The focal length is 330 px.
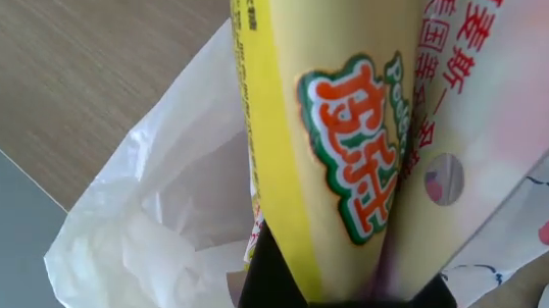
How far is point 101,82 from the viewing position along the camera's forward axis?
28.4 cm

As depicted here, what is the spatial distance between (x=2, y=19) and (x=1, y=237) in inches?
7.65

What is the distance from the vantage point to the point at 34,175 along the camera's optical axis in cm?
26.8

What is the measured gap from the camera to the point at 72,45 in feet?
0.972

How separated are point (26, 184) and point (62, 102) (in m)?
0.071

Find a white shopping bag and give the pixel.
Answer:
[150,235]

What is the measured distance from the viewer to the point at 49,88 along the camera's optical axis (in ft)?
0.943

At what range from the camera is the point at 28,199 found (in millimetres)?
263

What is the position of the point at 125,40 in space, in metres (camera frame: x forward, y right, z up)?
(0.292, -0.127, 0.097)

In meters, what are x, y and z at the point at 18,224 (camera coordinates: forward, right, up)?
(0.258, -0.193, -0.054)

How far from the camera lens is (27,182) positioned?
267 mm

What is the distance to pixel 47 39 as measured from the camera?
301 mm

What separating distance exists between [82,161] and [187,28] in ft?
0.454

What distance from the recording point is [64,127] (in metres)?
0.276

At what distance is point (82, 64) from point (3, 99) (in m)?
0.071
